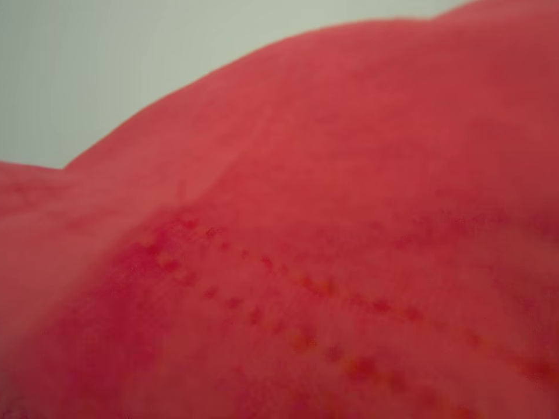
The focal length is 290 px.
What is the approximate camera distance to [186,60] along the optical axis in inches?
20.07

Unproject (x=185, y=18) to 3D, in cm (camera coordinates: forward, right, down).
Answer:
(48.4, -16.4, -33.5)

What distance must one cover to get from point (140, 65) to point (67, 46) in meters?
0.13

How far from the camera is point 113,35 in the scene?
48.6cm

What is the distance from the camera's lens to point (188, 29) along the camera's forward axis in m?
0.49

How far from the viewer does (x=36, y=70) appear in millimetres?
496

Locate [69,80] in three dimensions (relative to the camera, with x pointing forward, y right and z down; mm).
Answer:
(508, -386, -238)

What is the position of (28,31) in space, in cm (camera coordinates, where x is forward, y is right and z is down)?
(47.0, -44.0, -31.1)

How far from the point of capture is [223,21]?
1.610ft

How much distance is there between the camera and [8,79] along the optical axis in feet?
1.63

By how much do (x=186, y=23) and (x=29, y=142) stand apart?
385 millimetres

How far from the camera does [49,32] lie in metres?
0.47

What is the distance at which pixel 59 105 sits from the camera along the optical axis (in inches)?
20.53

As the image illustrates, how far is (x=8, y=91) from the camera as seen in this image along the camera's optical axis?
1.658 ft
